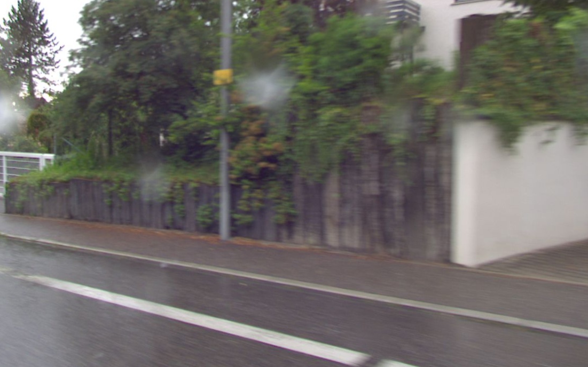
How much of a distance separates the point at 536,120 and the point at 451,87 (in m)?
0.97

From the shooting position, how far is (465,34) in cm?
637

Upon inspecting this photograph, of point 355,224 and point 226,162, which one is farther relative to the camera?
point 226,162

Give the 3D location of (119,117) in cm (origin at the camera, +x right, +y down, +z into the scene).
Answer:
(-319, -117, 939)

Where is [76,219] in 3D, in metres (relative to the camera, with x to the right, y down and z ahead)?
(-4.36, 0.73, 10.24)

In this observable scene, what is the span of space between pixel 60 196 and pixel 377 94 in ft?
22.9

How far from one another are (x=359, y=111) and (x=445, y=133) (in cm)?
110

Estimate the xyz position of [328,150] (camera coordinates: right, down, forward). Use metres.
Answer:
(0.43, -0.42, 7.06)

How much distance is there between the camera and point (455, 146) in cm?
636

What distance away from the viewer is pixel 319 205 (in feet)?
23.9

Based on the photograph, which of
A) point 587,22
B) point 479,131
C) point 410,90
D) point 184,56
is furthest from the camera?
point 184,56

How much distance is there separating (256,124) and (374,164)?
5.82 ft

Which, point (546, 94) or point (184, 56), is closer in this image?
point (546, 94)

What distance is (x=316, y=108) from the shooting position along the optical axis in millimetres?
7285

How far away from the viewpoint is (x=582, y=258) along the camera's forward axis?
22.3ft

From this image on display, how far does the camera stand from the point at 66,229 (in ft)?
31.9

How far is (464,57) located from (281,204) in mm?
3264

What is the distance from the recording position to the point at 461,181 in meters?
6.43

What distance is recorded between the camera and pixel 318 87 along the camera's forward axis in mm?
7017

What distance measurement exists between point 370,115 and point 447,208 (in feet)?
4.53

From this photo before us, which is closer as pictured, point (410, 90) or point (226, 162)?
point (410, 90)

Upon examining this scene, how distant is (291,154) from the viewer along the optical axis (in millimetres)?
7411

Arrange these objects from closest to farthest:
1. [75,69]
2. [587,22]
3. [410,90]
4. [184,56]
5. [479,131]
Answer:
[479,131] → [410,90] → [587,22] → [184,56] → [75,69]
